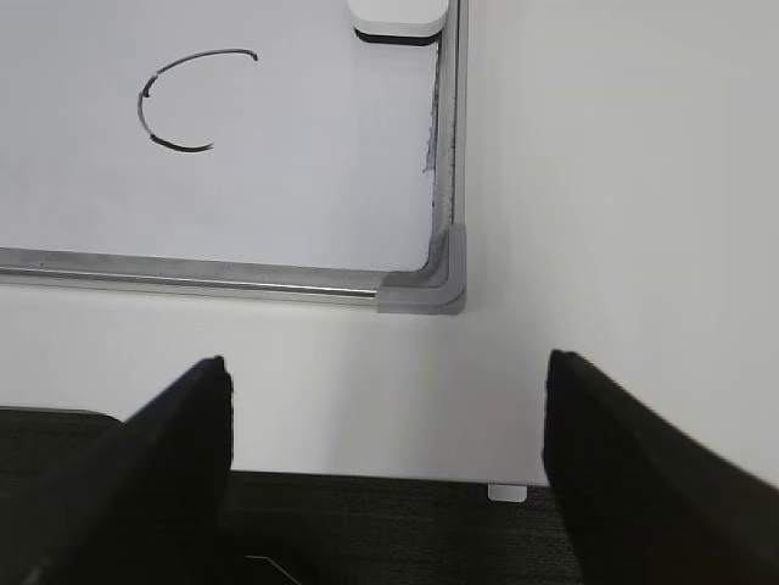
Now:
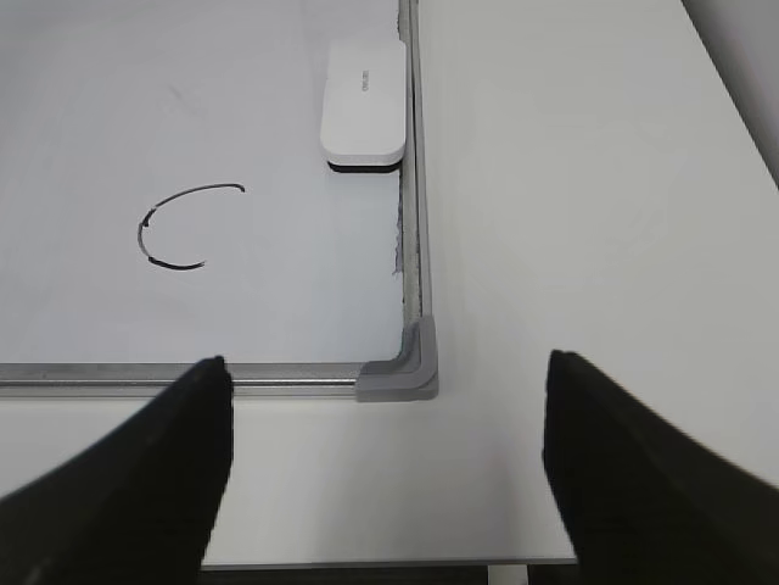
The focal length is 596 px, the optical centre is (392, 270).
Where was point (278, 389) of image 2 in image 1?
[292, 294]
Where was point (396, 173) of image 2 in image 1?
[433, 47]
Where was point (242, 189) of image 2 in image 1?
[255, 57]
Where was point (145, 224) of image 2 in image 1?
[145, 95]
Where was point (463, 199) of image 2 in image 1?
[509, 84]
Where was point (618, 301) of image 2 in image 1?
[675, 217]
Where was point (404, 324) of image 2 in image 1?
[432, 231]
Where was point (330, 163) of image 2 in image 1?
[358, 31]
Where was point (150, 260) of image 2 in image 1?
[151, 138]
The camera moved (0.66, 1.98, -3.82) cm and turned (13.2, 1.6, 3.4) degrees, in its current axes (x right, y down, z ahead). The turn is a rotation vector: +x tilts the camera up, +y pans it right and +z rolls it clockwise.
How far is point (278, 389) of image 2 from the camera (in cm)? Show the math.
In image 1: (292, 294)
Lens distortion: small
Without the rotation = (292, 294) rotated by (-13.2, -1.6, -3.4) degrees = (276, 443)
Shift in y = 443 − 389 = 54 px
Pixels from centre = 443 − 270 = 173 px
Depth = (focal length × move down − pixels from centre × move ahead) / shift = (596 × 1.98 − 173 × (-3.82)) / 54 = (1180.08 − (-660.86)) / 54 = 1840.94 / 54 = 34.1 cm
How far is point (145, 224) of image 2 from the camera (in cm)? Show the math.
In image 1: (145, 95)
Lens distortion: small
Without the rotation = (145, 95) rotated by (-13.2, -1.6, -3.4) degrees = (129, 251)
Shift in y = 251 − 224 = 27 px
Pixels from centre = 251 − 270 = -19 px
Depth = (focal length × move down − pixels from centre × move ahead) / shift = (596 × 1.98 − (-19) × (-3.82)) / 27 = (1180.08 − 72.58) / 27 = 1107.5 / 27 = 41.0 cm
